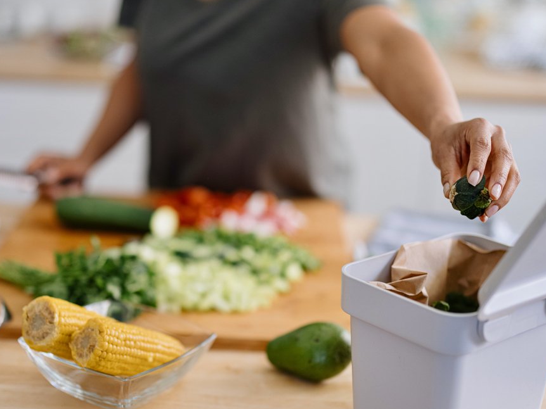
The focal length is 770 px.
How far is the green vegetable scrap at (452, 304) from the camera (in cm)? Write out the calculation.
Opposite edges: (435, 302), (478, 308)
Physical span ≈ 5.3 cm
Span in the image = sqrt((478 - 435)^2 + (308 - 302)^2) = 43 px
Distance from the camera = focal length * physical span / span in the image = 770 * 5.3 / 43 = 94.9 cm
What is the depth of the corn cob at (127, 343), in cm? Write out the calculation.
Opposite edges: (73, 334), (171, 361)
Physical span ≈ 12.6 cm
Span in the image = sqrt((171 - 73)^2 + (361 - 334)^2) = 102 px
Distance from the camera = focal length * physical span / span in the image = 770 * 12.6 / 102 = 95.1 cm
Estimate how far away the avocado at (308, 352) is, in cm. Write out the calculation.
Opposite edges: (265, 352), (351, 352)
Physical span ≈ 11.6 cm
Span in the image = 351 - 265 = 86 px
Distance from the camera = focal length * physical span / span in the image = 770 * 11.6 / 86 = 103.9 cm
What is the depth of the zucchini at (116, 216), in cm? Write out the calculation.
Opposite edges: (55, 209), (178, 222)
Physical span ≈ 25.6 cm
Span in the image = sqrt((178 - 55)^2 + (222 - 209)^2) = 124 px
Distance from the camera = focal length * physical span / span in the image = 770 * 25.6 / 124 = 159.0 cm
